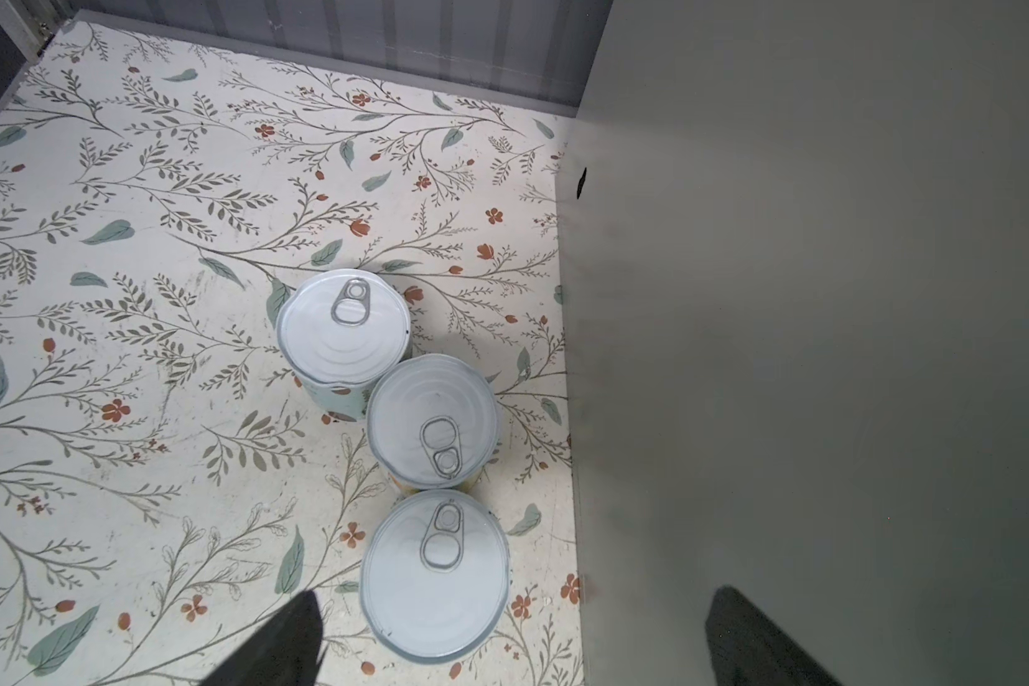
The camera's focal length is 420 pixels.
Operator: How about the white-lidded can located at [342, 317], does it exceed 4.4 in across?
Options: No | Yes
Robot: No
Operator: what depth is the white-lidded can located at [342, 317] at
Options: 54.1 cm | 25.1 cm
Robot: 25.1 cm
